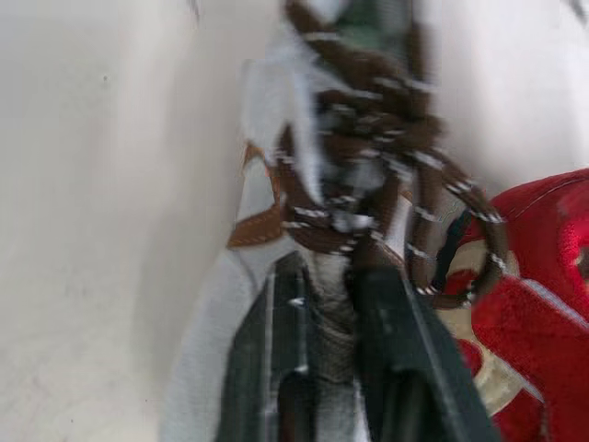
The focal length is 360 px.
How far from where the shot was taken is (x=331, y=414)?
2.92 inches

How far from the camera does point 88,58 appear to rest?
124 mm

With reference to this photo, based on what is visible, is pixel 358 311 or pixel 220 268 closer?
pixel 358 311

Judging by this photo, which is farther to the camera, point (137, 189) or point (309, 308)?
point (137, 189)

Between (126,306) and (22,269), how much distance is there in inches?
1.29

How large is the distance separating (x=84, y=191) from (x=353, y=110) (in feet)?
0.299

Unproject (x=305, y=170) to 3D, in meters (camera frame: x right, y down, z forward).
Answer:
(0.002, -0.011, 0.076)

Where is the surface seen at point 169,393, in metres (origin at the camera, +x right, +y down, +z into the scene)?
(-0.031, 0.043, 0.089)

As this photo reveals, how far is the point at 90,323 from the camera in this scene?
0.111m

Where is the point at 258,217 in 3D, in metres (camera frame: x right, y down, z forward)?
(-0.010, -0.001, 0.106)

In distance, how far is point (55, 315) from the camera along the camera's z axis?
110 millimetres

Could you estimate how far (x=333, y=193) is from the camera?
0.254 feet

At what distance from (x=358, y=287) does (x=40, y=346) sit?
0.323ft

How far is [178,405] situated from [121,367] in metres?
0.033

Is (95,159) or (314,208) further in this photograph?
(95,159)

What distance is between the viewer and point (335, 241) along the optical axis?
0.252 ft

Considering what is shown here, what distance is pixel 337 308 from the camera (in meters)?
0.075

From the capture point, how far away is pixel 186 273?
0.118 meters

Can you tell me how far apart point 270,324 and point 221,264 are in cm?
4.0

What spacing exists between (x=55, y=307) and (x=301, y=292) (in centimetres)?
8.5

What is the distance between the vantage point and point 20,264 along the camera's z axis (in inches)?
4.33
